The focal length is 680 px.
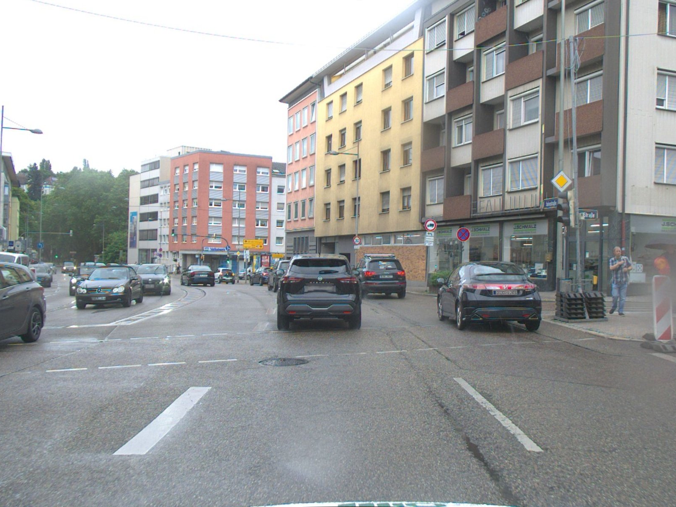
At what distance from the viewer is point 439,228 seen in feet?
133

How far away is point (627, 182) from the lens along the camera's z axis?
88.6 feet

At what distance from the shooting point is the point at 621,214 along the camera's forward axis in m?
26.8

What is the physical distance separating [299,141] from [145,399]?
6064 cm

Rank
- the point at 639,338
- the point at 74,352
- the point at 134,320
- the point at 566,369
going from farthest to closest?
the point at 134,320 → the point at 639,338 → the point at 74,352 → the point at 566,369

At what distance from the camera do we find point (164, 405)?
716 centimetres

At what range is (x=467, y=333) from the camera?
1379 centimetres

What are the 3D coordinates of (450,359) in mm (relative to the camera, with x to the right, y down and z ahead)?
(1698, 1534, 10296)

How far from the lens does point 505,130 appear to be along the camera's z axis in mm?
33476

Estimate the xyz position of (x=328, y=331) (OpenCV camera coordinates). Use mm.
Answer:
(-199, 1539, 14220)

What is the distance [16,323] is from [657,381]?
1027 cm

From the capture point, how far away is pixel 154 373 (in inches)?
359

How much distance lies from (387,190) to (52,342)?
35503mm

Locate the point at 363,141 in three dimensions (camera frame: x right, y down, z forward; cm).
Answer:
(189, -800, 5101)

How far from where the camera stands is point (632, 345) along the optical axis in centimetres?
1171

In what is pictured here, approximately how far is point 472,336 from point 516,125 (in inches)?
842

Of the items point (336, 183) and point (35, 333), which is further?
point (336, 183)

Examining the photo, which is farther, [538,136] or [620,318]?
[538,136]

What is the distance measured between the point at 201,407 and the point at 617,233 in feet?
77.7

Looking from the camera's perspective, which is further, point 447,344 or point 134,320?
point 134,320

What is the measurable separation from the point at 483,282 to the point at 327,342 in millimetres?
3643

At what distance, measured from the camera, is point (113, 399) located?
7453mm

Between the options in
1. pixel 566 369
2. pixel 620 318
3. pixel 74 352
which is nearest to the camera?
pixel 566 369
